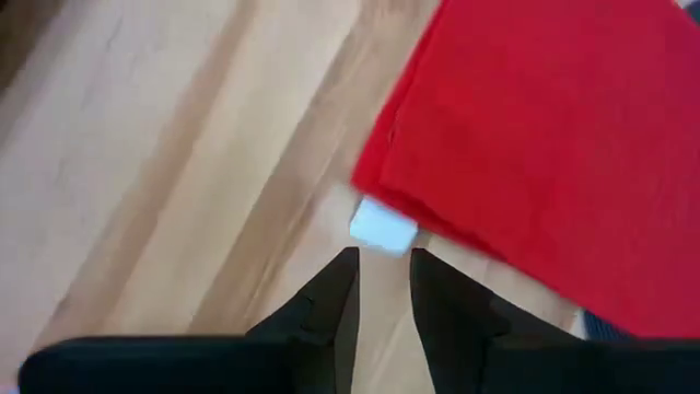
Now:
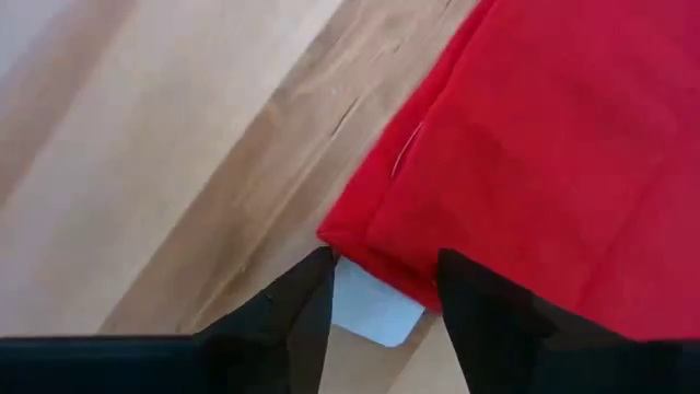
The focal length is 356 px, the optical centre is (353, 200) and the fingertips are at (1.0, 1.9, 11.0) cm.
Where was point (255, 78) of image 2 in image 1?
[299, 91]
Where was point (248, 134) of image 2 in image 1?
[298, 129]
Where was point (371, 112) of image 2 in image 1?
[369, 105]
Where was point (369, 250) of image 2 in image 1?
[382, 190]
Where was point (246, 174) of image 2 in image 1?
[301, 152]
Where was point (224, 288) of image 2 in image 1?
[295, 223]
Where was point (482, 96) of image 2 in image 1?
[439, 87]
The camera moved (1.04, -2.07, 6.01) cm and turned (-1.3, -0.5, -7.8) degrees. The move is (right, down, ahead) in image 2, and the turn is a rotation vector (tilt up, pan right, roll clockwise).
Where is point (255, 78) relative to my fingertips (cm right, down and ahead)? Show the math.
Same point in image 1: (299, 91)
Lens distortion: small
Corrected for the turn = (299, 91) rotated by (1.3, 0.5, 7.8) degrees = (318, 76)
Parallax in x = 318 - 255 = 63 px
Pixels from centre = 318 - 353 = -35 px
Depth = (focal length · move right - pixels from centre · move ahead) / parallax = (356 · 1.04 - (-35) · 6.01) / 63 = (370.24 - (-210.35)) / 63 = 580.59 / 63 = 9.2 cm
Right of the camera = (x - centre x) · depth / focal length = (255 - 353) · 9.2 / 356 = -2.5 cm
Down from the camera = (y - centre y) · depth / focal length = (78 - 200) · 9.2 / 356 = -3.2 cm
Offset = (right, down, depth) - fingertips = (-2.5, -3.2, 9.2) - (1.0, 1.9, 11.0) = (-3.5, -5.1, -1.8) cm
Is that point where the fingertips would close? no
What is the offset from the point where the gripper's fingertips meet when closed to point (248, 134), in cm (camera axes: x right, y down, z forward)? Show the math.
Same point in image 1: (298, 129)
Lens distortion: small
Corrected for the turn = (298, 129) rotated by (1.3, 0.5, 7.8) degrees = (312, 114)
Parallax in x = 312 - 248 = 64 px
Pixels from centre = 312 - 353 = -41 px
Depth = (focal length · move right - pixels from centre · move ahead) / parallax = (356 · 1.04 - (-41) · 6.01) / 64 = (370.24 - (-246.41)) / 64 = 616.65 / 64 = 9.6 cm
Right of the camera = (x - centre x) · depth / focal length = (248 - 353) · 9.6 / 356 = -2.8 cm
Down from the camera = (y - centre y) · depth / focal length = (134 - 200) · 9.6 / 356 = -1.8 cm
Offset = (right, down, depth) - fingertips = (-2.8, -1.8, 9.6) - (1.0, 1.9, 11.0) = (-3.8, -3.7, -1.4) cm
Is that point where the fingertips would close? no
